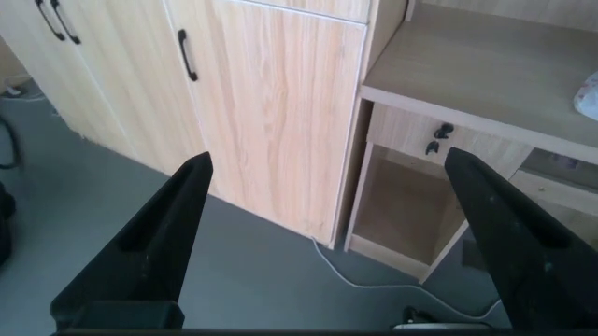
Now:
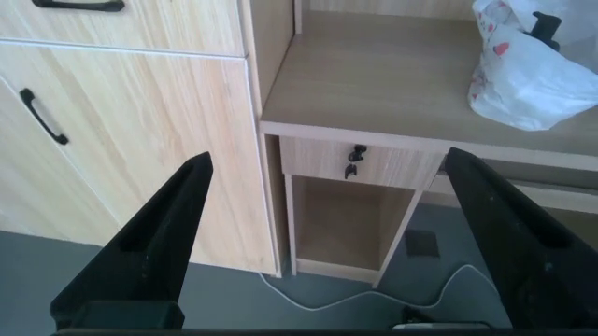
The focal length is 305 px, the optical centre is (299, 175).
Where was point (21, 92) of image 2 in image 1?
[178, 32]
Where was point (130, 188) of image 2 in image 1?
[231, 131]
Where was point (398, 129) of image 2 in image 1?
[490, 115]
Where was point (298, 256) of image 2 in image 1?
[354, 232]
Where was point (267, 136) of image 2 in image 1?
[363, 101]
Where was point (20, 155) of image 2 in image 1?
[156, 86]
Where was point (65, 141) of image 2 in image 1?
[195, 78]
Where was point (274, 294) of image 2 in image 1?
[322, 263]
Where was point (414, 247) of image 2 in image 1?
[471, 258]
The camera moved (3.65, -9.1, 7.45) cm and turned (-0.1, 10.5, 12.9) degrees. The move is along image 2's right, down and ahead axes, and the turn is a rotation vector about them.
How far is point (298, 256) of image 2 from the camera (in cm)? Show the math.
Same point in image 1: (354, 232)
Lens distortion: small
Without the rotation = (354, 232) rotated by (0.1, -10.5, -12.9) degrees = (309, 223)
Disparity in y = 223 − 256 = -33 px
Pixels from centre = 223 − 175 = 48 px
Depth = (focal length × move down − pixels from centre × move ahead) ÷ disparity = (305 × (-9.1) − 48 × 7.45) ÷ (-33) = (-2775.5 − 357.6) ÷ (-33) = -3133.1 ÷ (-33) = 94.9 cm
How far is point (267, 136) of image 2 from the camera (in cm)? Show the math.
Same point in image 1: (363, 101)
Lens distortion: small
Without the rotation = (363, 101) rotated by (0.1, -10.5, -12.9) degrees = (289, 96)
Disparity in y = 96 − 136 = -40 px
Pixels from centre = 96 − 175 = -79 px
Depth = (focal length × move down − pixels from centre × move ahead) ÷ disparity = (305 × (-9.1) − (-79) × 7.45) ÷ (-40) = (-2775.5 − (-588.55)) ÷ (-40) = -2186.95 ÷ (-40) = 54.7 cm
